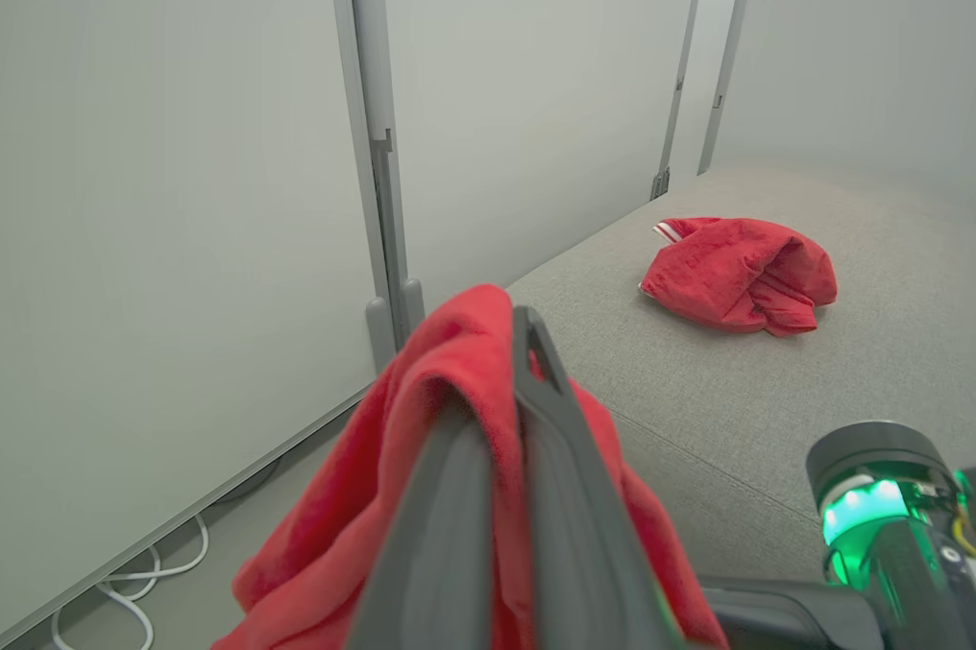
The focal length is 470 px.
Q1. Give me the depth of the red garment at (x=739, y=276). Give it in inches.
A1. That's 17.5 inches.

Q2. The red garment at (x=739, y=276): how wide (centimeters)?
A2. Close to 11.0 centimeters.

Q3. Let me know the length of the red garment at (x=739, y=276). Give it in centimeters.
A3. Around 18.6 centimeters long.

